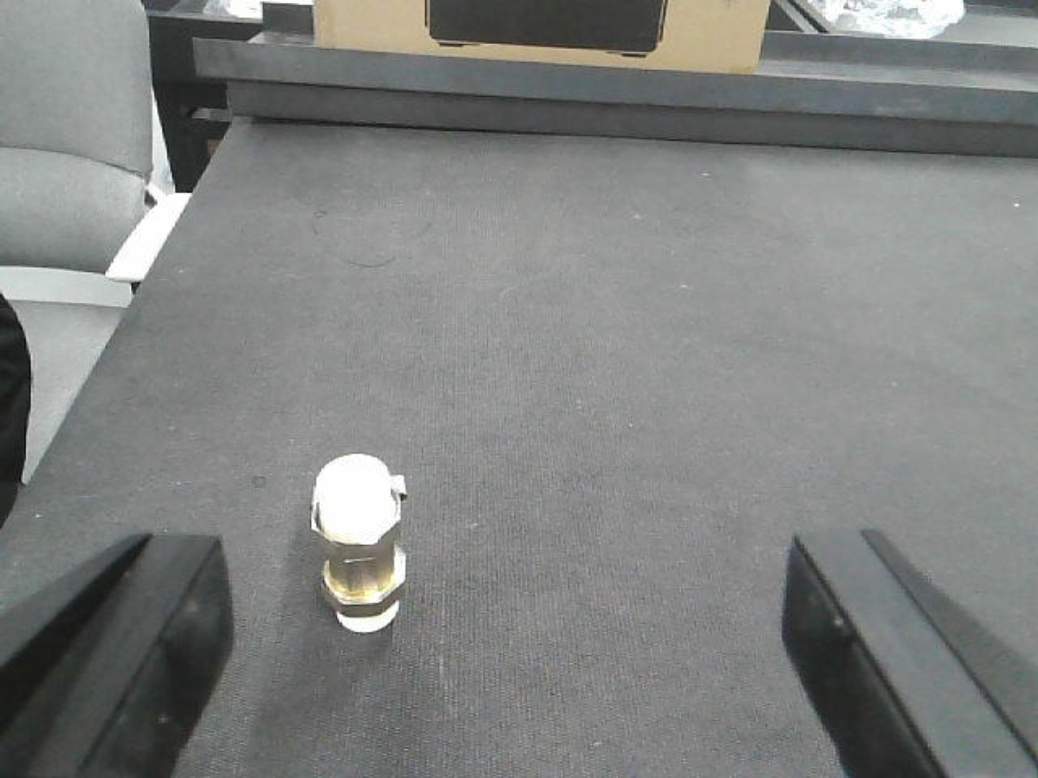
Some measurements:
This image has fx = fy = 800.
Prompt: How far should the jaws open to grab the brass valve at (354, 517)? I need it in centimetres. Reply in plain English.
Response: To fit around the brass valve at (354, 517), the fingers should spread 3.5 centimetres.

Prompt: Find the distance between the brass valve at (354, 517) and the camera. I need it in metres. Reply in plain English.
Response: The z-distance from the camera to the brass valve at (354, 517) is 0.355 metres.

